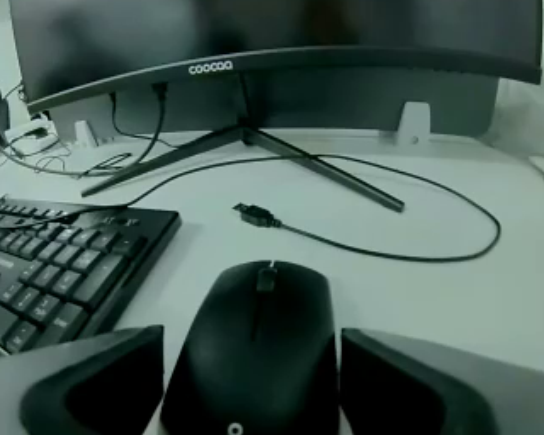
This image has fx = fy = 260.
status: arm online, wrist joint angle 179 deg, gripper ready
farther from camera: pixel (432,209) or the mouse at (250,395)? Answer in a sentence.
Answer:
When pixel (432,209) and the mouse at (250,395) are compared by camera distance, the farther is pixel (432,209).
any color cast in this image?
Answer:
yes, a greenish tint
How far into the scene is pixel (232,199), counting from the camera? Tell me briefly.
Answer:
The z-distance from the camera to pixel (232,199) is 222 mm.
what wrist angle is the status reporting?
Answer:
The wrist joint angle is 179 deg.
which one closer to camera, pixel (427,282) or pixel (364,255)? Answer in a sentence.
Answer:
Looking at pixel (427,282) and pixel (364,255), what sits nearer the lens is pixel (427,282).
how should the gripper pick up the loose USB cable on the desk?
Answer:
Grip it gently by the plug housing rather than pulling on the thin cord.
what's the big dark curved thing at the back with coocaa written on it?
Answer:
a monitor
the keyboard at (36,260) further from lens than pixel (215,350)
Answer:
Yes
